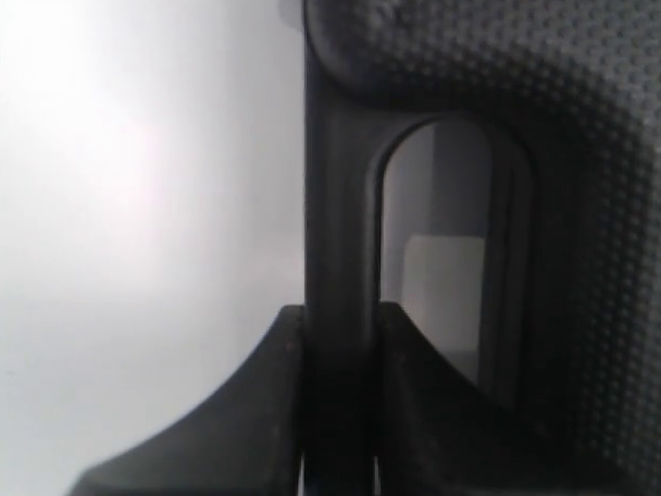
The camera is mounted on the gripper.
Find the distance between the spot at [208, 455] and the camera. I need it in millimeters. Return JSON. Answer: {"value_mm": 62}
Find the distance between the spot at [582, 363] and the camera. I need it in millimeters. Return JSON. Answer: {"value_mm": 86}
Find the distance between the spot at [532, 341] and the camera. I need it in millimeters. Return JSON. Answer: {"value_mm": 93}
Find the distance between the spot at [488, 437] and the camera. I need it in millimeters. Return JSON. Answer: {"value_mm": 67}
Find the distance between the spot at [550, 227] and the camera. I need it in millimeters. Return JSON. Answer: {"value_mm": 85}
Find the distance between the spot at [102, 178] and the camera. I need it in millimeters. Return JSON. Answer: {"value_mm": 143}
